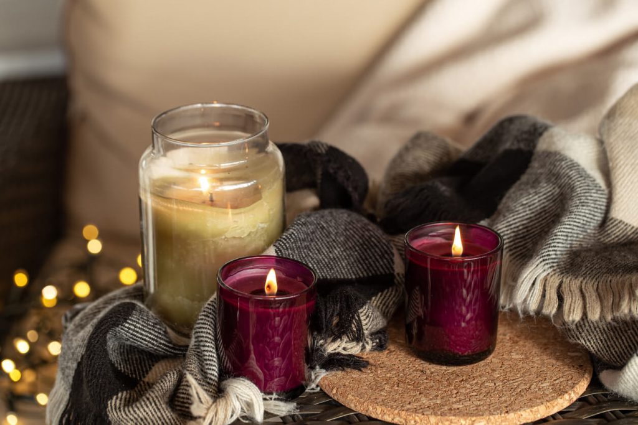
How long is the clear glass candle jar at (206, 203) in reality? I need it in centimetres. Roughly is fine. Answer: ~16cm.
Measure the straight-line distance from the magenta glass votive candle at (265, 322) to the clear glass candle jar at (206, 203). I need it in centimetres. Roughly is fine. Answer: ~10cm.
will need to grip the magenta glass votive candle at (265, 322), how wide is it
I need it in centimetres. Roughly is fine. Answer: ~6cm.
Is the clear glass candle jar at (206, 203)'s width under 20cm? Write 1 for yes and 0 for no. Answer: 1
